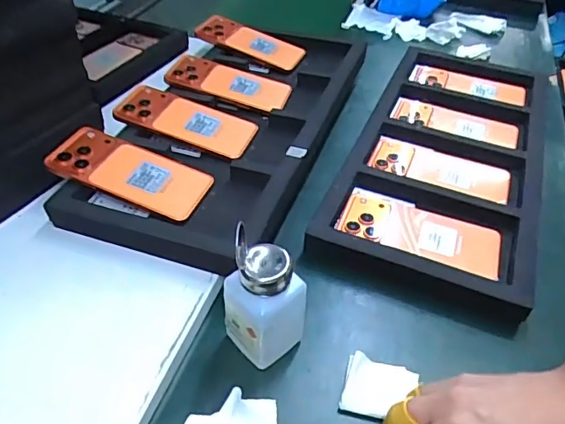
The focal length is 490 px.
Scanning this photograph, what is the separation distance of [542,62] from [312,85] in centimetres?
46.5

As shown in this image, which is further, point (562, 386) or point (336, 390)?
point (336, 390)

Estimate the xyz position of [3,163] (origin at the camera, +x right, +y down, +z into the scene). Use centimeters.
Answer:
(-28.0, -4.8, 49.3)

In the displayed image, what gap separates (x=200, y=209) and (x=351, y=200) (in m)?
0.182

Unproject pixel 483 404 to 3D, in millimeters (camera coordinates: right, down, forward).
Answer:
(131, 125, 319)

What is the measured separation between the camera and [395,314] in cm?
48.9

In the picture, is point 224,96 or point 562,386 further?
point 224,96

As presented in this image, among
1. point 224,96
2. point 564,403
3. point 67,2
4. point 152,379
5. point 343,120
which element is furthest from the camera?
point 343,120

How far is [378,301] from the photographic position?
19.71 inches

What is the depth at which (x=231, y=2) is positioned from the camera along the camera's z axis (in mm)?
1540

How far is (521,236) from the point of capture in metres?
0.534

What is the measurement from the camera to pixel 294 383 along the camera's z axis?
0.427 meters

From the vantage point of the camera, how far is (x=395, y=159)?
65.8 cm

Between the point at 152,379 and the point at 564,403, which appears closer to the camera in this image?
the point at 564,403

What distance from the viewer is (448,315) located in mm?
494

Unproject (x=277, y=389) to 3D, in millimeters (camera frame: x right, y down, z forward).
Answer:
(-5, 152, 420)

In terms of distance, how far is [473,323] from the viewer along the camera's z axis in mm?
487

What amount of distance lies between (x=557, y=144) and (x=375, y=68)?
32.0cm

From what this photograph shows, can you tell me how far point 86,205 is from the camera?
49.5 cm

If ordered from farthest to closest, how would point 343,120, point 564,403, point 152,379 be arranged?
1. point 343,120
2. point 152,379
3. point 564,403

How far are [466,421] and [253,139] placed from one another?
16.29 inches

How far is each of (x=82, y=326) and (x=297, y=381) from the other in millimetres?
195

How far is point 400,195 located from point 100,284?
0.356m
